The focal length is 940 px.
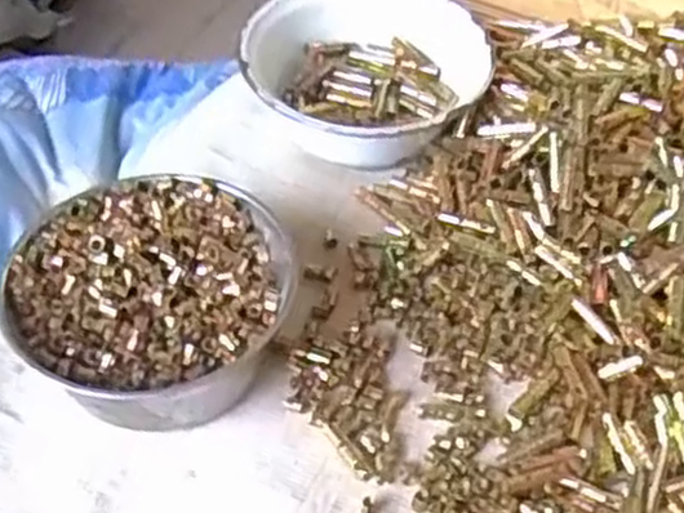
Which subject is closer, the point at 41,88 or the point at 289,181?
the point at 289,181

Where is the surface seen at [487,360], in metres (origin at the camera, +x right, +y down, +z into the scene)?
(0.088, 0.063, 0.566)

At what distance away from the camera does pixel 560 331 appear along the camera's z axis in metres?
0.569

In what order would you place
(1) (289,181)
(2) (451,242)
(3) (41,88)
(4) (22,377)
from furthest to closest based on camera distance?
(3) (41,88) → (1) (289,181) → (2) (451,242) → (4) (22,377)

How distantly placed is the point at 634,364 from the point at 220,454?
0.796 feet

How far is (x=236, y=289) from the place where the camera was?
0.548 metres

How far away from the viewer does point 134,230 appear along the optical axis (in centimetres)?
55.5

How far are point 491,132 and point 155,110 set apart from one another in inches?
15.98

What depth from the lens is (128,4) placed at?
1.911 meters

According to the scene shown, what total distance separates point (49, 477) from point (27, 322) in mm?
85

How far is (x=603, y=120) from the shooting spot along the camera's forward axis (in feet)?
2.076

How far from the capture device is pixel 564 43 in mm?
723

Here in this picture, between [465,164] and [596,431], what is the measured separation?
20.6 cm

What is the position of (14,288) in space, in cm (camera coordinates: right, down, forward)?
(-17.9, 1.7, 52.5)

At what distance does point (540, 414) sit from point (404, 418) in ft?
0.255

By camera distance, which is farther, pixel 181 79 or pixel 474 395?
pixel 181 79

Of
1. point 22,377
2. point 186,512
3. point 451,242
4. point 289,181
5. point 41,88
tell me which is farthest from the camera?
point 41,88

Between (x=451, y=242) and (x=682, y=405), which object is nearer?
(x=682, y=405)

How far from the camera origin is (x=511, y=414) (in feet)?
1.766

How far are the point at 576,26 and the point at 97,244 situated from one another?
40.4cm

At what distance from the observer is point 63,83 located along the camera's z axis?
0.950 m

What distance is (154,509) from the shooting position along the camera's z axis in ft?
1.664

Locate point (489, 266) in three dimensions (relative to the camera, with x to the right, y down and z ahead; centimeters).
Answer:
(9.6, 0.6, 60.6)
